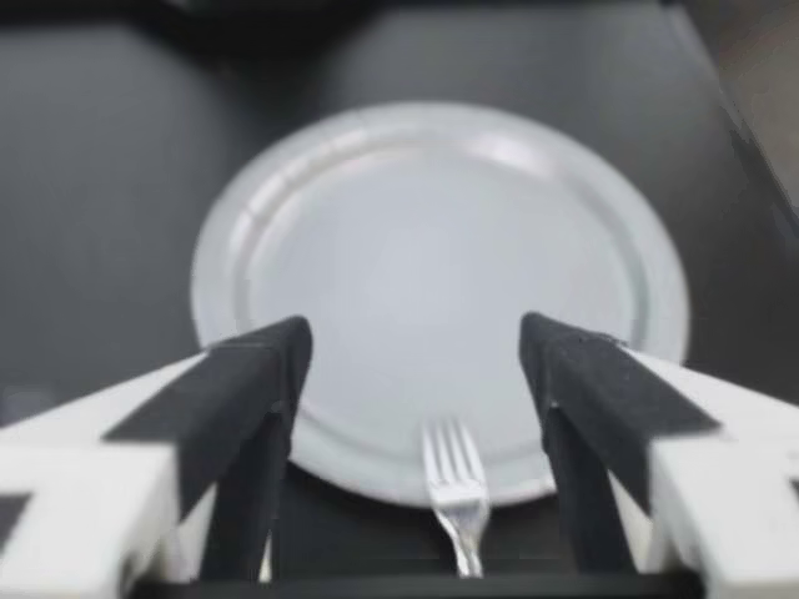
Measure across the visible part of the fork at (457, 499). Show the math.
True size ~ 2.6 cm
Endpoints: (430, 505), (488, 494)
Apparent size = sqrt((488 - 430)**2 + (505 - 494)**2) = 59 px
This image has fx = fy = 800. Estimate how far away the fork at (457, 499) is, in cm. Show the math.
Distance from the camera = focal length * true size / apparent size = 800 * 2.6 / 59 = 35.3 cm
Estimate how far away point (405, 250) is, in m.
0.453
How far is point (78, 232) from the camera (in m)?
0.459
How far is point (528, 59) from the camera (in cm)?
56.1
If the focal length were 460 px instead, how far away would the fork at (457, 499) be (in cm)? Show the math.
Distance from the camera = focal length * true size / apparent size = 460 * 2.6 / 59 = 20.3 cm
